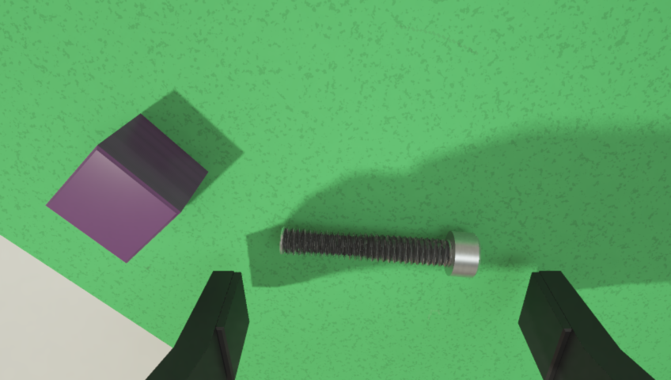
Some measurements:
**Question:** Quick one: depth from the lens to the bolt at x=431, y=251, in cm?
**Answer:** 11.6 centimetres.

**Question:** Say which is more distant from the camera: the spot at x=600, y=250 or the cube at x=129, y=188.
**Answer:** The spot at x=600, y=250.

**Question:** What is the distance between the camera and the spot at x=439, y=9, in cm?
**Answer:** 9.6 centimetres.

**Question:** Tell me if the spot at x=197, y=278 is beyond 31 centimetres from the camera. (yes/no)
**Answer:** No.

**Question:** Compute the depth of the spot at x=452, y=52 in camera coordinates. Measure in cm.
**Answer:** 10.0 centimetres.

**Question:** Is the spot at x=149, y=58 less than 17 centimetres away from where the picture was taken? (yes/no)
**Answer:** Yes.

